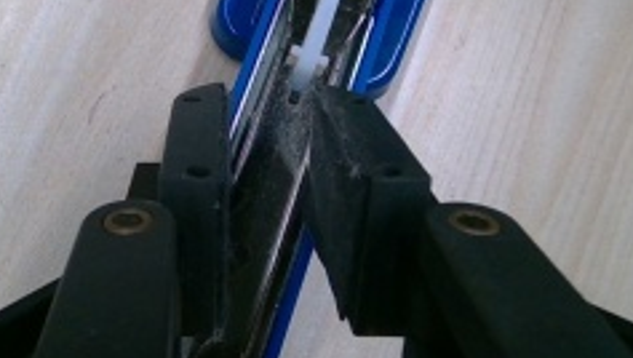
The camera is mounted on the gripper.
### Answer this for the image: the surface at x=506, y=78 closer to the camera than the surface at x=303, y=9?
no

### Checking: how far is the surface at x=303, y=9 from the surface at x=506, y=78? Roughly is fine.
Close to 7 cm.

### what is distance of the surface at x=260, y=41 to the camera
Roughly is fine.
The surface at x=260, y=41 sits about 13 cm away.

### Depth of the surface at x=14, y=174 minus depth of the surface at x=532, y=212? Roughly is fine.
Depth difference is -3 cm.

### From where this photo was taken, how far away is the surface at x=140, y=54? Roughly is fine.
Approximately 14 cm.

